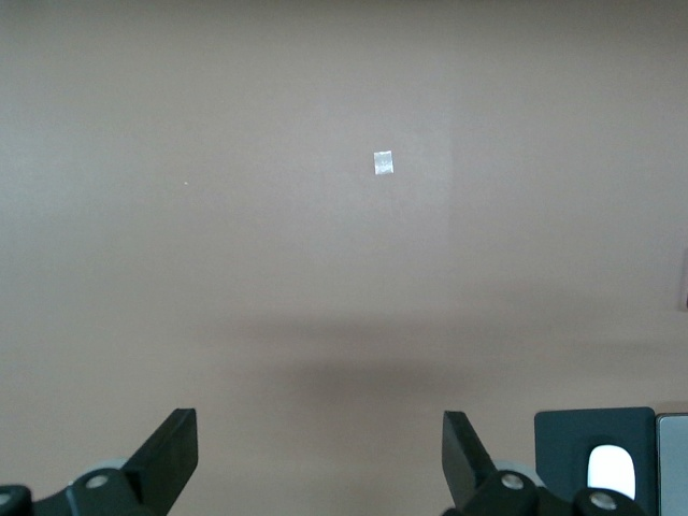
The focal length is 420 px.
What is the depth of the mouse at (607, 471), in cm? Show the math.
True size ~ 5.7 cm
Endpoints: (588, 471), (633, 471)
Apparent size = 633 - 588 = 45 px
Distance from the camera = focal length * true size / apparent size = 420 * 5.7 / 45 = 53.2 cm
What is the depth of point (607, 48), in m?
0.530
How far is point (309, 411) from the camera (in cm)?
59.9
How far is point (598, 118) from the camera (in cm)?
53.9
